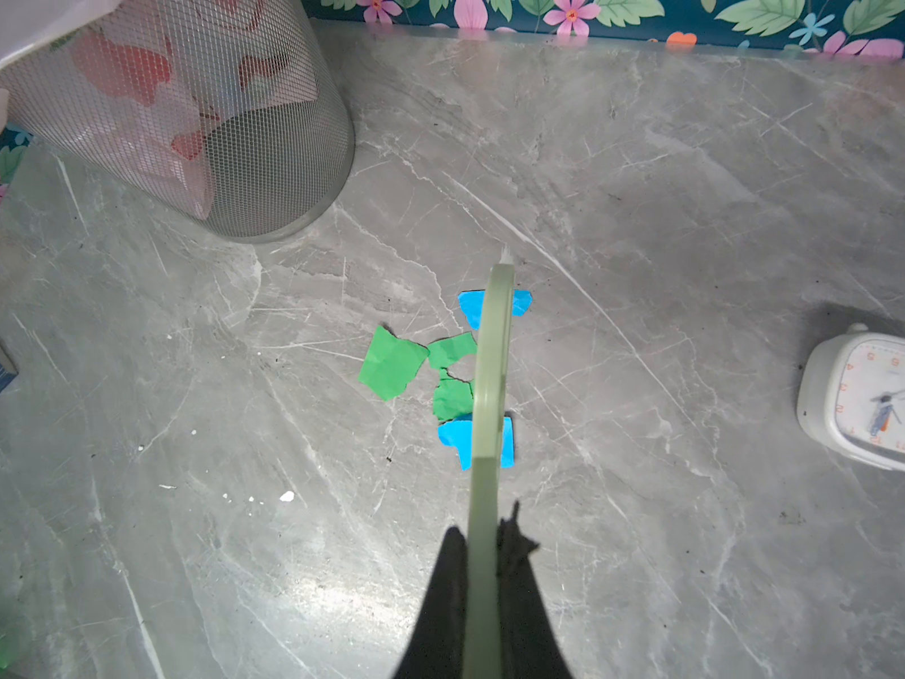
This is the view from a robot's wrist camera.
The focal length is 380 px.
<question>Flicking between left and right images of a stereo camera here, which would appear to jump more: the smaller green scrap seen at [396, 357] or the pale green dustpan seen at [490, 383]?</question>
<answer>the pale green dustpan</answer>
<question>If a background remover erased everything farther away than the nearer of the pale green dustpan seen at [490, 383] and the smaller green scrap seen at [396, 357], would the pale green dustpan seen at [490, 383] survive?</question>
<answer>yes</answer>
